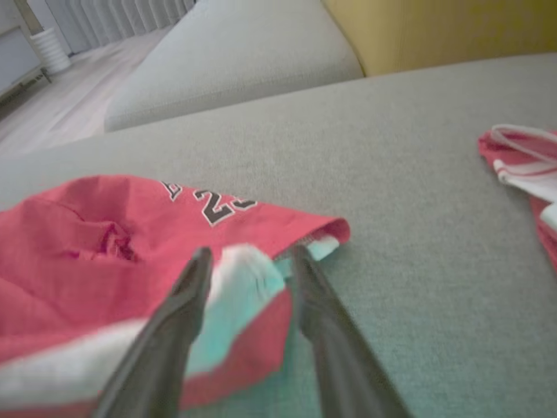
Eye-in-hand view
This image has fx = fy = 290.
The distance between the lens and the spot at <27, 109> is 202.3 cm.
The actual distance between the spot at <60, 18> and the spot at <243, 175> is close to 434.5 cm.
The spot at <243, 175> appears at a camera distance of 25.3 cm.
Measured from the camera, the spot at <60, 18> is 309.1 cm away.
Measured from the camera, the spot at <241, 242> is 16.0 cm away.
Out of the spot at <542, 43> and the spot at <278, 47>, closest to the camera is the spot at <542, 43>.
